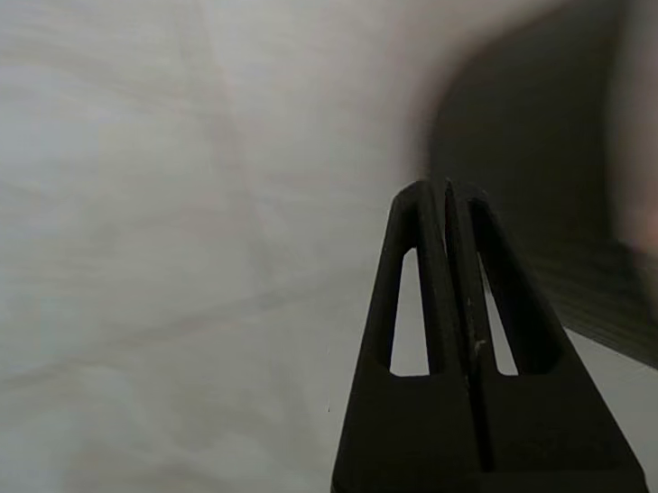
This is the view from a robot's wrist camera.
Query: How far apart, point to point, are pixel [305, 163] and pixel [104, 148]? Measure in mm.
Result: 113
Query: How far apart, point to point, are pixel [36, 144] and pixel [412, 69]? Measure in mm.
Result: 224
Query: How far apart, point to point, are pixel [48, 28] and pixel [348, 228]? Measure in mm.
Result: 199
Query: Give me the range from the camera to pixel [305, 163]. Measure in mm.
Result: 367
